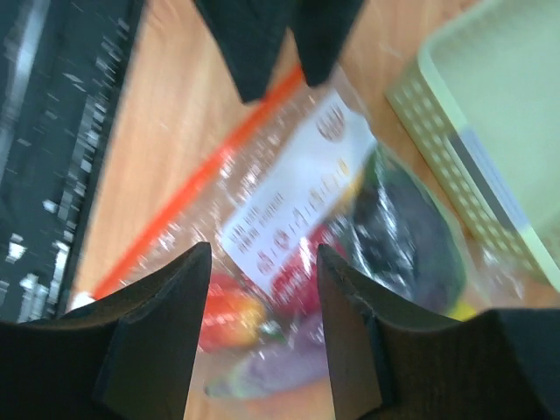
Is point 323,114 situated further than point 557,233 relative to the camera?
No

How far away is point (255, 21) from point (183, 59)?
17.6 cm

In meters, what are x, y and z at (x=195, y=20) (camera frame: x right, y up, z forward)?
(-0.070, 0.159, 0.287)

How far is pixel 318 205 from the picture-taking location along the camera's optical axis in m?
0.221

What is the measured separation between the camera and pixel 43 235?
0.887 feet

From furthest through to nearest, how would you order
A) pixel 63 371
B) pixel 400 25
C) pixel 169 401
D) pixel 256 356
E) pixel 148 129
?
pixel 400 25 → pixel 148 129 → pixel 256 356 → pixel 169 401 → pixel 63 371

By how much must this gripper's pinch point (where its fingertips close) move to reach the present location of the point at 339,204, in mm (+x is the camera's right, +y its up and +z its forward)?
(48, 22, 77)

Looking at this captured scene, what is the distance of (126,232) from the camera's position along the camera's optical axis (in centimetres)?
27.8

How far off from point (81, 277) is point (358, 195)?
0.227 metres

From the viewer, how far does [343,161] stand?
0.235 meters

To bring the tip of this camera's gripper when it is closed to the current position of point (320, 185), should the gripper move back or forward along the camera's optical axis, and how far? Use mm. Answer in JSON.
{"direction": "forward", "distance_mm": 76}

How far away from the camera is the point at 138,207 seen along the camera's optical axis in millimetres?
280

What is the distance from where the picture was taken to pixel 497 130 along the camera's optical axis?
0.319m

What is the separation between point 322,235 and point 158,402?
0.148m

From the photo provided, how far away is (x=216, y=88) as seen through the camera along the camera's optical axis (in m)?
0.289

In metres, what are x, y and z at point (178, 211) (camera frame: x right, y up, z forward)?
(-0.070, -0.003, 0.243)

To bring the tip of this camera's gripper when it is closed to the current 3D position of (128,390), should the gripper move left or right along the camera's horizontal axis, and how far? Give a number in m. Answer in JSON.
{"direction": "left", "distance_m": 0.024}

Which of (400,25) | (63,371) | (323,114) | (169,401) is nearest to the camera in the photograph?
(63,371)

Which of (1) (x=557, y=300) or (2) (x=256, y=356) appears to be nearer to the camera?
(2) (x=256, y=356)

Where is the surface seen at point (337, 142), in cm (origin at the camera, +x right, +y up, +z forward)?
(4.1, 4.5, 23.6)

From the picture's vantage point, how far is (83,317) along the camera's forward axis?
70 millimetres

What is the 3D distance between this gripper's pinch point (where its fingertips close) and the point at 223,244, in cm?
9.4

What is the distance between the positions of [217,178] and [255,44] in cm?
12.0

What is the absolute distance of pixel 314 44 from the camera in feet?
0.624

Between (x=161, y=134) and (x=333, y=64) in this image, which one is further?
(x=161, y=134)

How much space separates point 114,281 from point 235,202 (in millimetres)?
112

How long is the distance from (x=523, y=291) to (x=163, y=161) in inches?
13.95
